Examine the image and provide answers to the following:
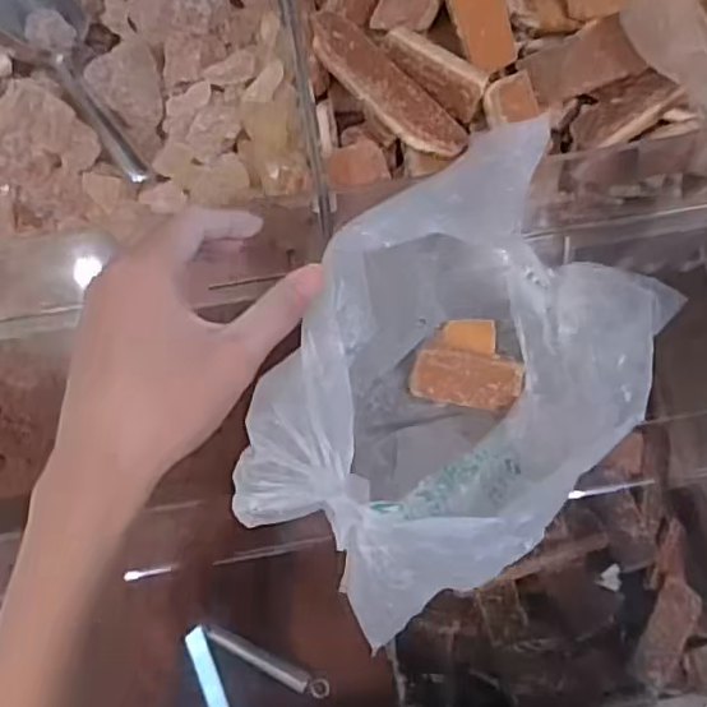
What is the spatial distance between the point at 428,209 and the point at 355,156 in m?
0.14

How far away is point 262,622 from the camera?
557mm

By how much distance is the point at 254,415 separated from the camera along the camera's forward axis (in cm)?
41.2

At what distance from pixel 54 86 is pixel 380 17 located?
23.5 centimetres

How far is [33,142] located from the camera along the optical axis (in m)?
0.47

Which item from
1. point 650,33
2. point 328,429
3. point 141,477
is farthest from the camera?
point 650,33

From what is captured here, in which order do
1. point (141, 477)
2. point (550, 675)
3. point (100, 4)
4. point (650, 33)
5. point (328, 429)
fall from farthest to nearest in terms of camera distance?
1. point (550, 675)
2. point (100, 4)
3. point (650, 33)
4. point (328, 429)
5. point (141, 477)

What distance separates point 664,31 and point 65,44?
38.9 cm

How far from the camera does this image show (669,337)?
2.510 ft

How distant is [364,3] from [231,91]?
13.0 cm

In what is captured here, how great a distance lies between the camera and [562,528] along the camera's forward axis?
2.051ft

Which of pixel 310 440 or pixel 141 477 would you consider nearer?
pixel 141 477

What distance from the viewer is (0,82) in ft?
1.64

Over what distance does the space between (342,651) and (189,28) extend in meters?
0.45

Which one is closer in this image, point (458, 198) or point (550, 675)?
point (458, 198)

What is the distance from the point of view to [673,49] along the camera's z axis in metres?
0.45

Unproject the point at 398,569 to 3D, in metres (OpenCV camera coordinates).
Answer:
(0.025, 0.118, 0.404)

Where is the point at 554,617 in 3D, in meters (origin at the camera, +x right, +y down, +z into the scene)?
(0.184, 0.242, 0.678)

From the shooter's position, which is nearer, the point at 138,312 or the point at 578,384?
the point at 138,312

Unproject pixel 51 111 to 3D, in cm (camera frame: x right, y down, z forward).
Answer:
(-19.0, -15.2, 46.5)

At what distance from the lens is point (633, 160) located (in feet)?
1.67

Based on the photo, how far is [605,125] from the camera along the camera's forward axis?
1.590ft

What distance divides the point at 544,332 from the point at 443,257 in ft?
0.29
